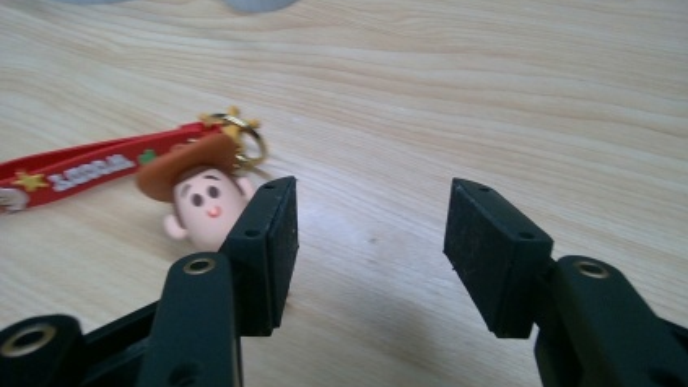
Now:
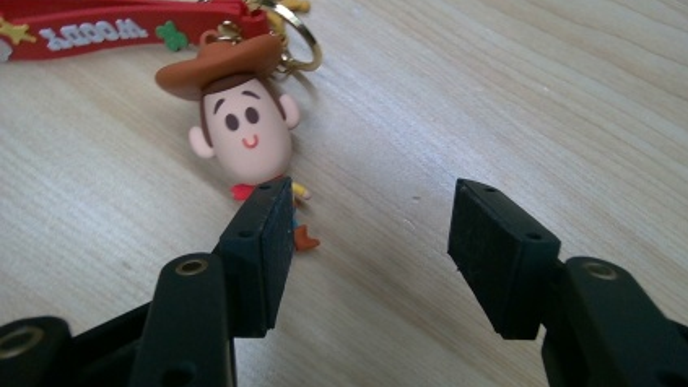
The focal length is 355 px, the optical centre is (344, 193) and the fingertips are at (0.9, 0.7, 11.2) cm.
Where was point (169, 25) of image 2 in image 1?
[150, 152]
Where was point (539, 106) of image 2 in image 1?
[458, 148]
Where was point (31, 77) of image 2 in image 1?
[40, 218]
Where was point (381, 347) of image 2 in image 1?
out of view
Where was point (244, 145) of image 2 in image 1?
[209, 215]
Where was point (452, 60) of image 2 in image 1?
[378, 133]
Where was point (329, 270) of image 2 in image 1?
[305, 322]
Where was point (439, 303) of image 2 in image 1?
[420, 331]
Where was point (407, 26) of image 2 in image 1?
[336, 119]
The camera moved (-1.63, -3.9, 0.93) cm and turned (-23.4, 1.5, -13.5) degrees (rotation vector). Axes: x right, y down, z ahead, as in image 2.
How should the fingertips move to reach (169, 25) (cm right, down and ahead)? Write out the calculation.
In image 1: (150, 152)
Lens distortion: small
With the camera's turn undone = (150, 152) rotated by (23.4, -1.5, 13.5) degrees = (138, -71)
Shift in y = -71 - 25 = -96 px
Pixels from centre = -71 - 193 = -264 px
Depth = (focal length * move down - pixels from centre * move ahead) / shift = (355 * (-3.9) - (-264) * 0.93) / (-96) = (-1384.5 - (-245.52)) / (-96) = -1138.98 / (-96) = 11.9 cm
Right of the camera = (x - centre x) * depth / focal length = (169 - 344) * 11.9 / 355 = -5.9 cm
Down from the camera = (y - centre y) * depth / focal length = (25 - 193) * 11.9 / 355 = -5.6 cm
From the fingertips = (right, down, depth) - fingertips = (-5.9, -5.6, 11.9) - (0.9, 0.7, 11.2) = (-6.8, -6.3, 0.7) cm
Between the fingers? no
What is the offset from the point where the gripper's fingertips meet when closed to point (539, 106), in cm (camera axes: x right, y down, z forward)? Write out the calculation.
In image 1: (458, 148)
Lens distortion: small
With the camera's turn undone = (458, 148) rotated by (23.4, -1.5, 13.5) degrees = (489, 19)
Shift in y = 19 - 106 = -87 px
Pixels from centre = 19 - 193 = -174 px
Depth = (focal length * move down - pixels from centre * move ahead) / shift = (355 * (-3.9) - (-174) * 0.93) / (-87) = (-1384.5 - (-161.82)) / (-87) = -1222.68 / (-87) = 14.1 cm
Right of the camera = (x - centre x) * depth / focal length = (539 - 344) * 14.1 / 355 = 7.7 cm
Down from the camera = (y - centre y) * depth / focal length = (106 - 193) * 14.1 / 355 = -3.5 cm
From the fingertips = (right, down, depth) - fingertips = (7.7, -3.5, 14.1) - (0.9, 0.7, 11.2) = (6.8, -4.2, 2.9) cm
Between the fingers? no
